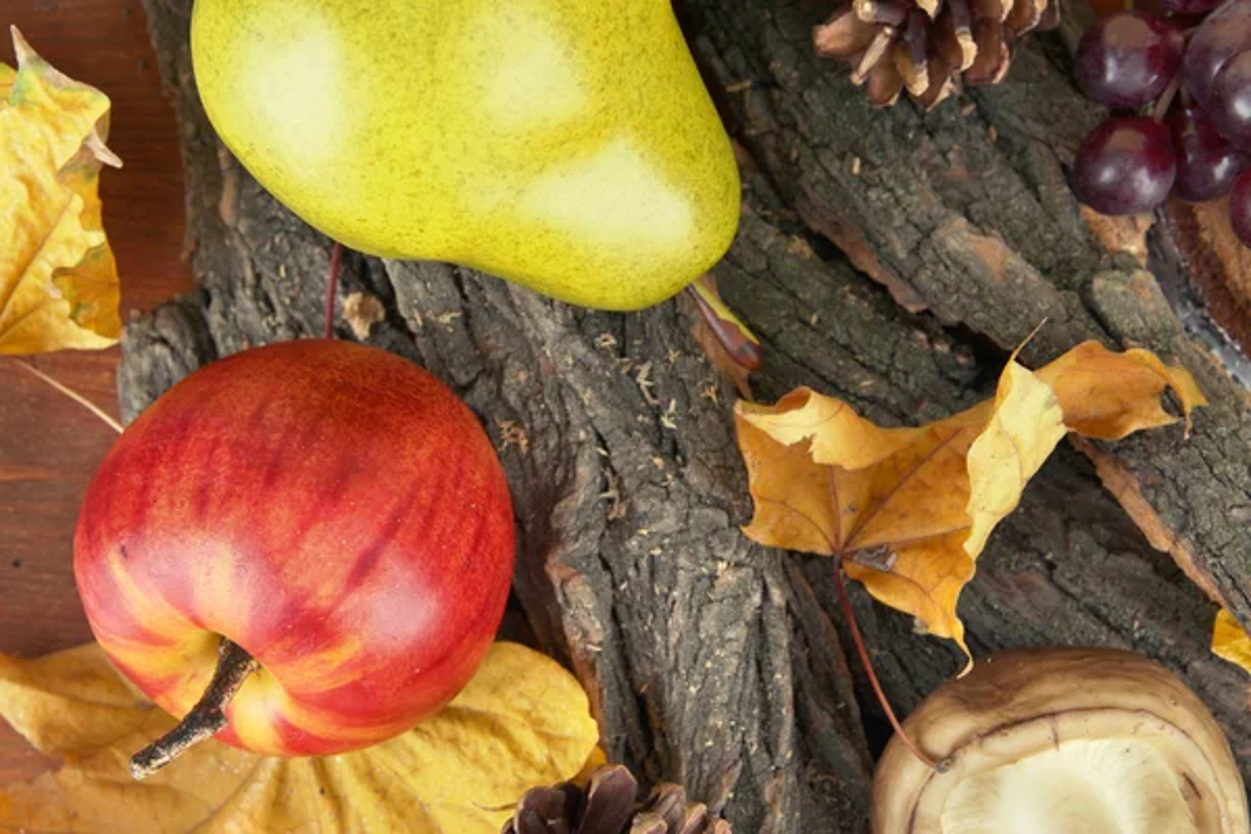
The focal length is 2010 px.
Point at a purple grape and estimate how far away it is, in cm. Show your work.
Pixel: (1129, 59)
Edge pixels: (1078, 80), (1183, 36)
Size in pixels = √((1183 − 1078)² + (80 − 36)²) = 114 px
True size ≈ 2.1 cm
Depth = focal length × true size ÷ size in pixels = 2010 × 2.1 ÷ 114 = 37.0 cm
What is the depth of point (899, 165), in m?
0.377
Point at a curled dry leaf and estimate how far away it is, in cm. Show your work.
Pixel: (933, 472)
Edge pixels: (749, 534), (1191, 384)
Size in pixels = √((1191 − 749)² + (534 − 384)²) = 467 px
True size ≈ 8.4 cm
Depth = focal length × true size ÷ size in pixels = 2010 × 8.4 ÷ 467 = 36.2 cm
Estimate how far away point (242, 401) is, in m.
0.339
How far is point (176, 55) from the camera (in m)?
0.382
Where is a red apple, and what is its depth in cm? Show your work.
Pixel: (301, 545)
Edge pixels: (76, 553), (509, 536)
Size in pixels = √((509 − 76)² + (553 − 536)²) = 433 px
True size ≈ 7.2 cm
Depth = focal length × true size ÷ size in pixels = 2010 × 7.2 ÷ 433 = 33.4 cm
